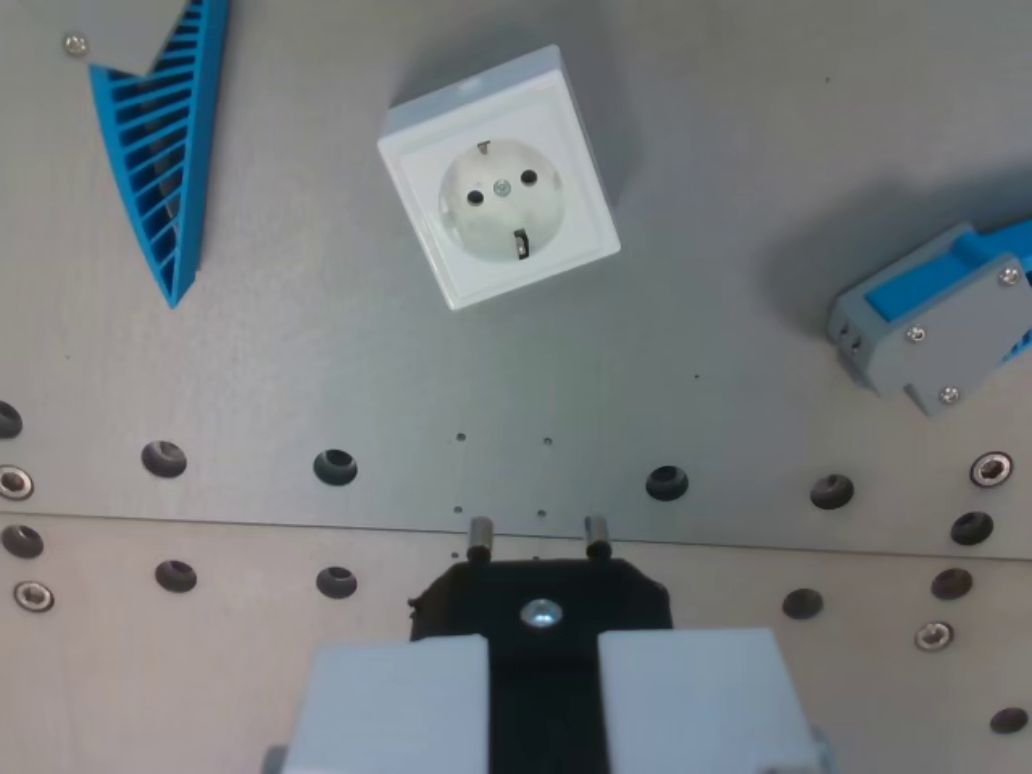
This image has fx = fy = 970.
1. Tell me the distance from the viewpoint to the white socket. I need it in meters.
0.313 metres
2. Tell me the width of the white socket in the real world. I need it in meters.
0.060 metres
